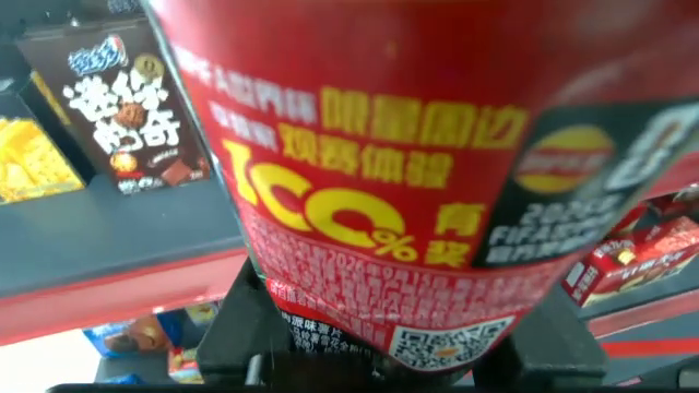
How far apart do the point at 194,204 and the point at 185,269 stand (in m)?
0.07

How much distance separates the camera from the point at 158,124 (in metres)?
0.30

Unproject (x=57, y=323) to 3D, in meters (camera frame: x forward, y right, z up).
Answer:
(0.272, -0.229, -0.096)

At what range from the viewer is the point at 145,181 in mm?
329

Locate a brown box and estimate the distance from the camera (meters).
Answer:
(120, 109), 0.283 meters

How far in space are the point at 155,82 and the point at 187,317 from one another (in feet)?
1.79

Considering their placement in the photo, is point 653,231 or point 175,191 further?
point 653,231

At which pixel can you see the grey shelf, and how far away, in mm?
[98, 235], 300 mm

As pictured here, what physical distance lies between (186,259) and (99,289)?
67mm

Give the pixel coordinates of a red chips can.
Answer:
(371,164)

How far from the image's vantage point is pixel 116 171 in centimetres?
31.7

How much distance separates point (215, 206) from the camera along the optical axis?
0.32 metres

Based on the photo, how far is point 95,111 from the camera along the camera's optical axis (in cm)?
28.0

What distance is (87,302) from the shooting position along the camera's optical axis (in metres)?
0.27

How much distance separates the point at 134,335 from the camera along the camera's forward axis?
2.051 feet

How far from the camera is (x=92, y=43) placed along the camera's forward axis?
250 millimetres

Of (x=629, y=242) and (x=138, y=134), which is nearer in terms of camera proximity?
(x=138, y=134)

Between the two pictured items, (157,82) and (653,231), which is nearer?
(157,82)

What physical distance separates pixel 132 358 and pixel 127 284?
1.583 feet

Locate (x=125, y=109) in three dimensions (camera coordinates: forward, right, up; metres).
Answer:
(0.284, -0.182, 0.074)
